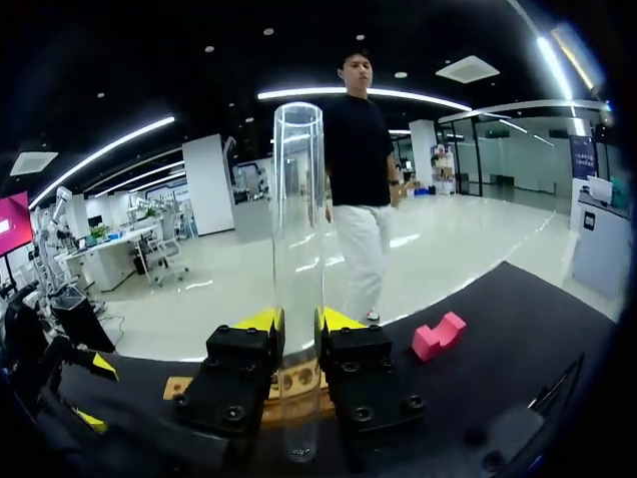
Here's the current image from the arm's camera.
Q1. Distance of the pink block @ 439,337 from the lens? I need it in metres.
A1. 0.25

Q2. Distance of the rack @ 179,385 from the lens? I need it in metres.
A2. 0.15

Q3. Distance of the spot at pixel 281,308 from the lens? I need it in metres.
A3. 0.09

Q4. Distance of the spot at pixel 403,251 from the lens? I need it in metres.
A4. 2.60

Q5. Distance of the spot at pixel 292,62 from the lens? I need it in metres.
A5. 2.36

